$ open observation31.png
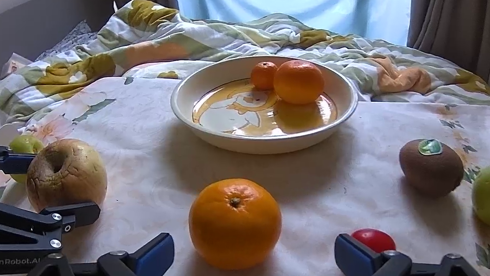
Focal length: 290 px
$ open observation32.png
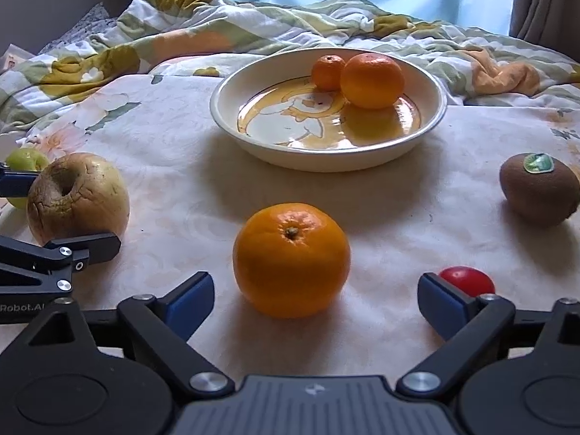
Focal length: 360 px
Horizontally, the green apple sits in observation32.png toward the left.
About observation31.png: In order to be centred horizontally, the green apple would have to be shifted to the right.
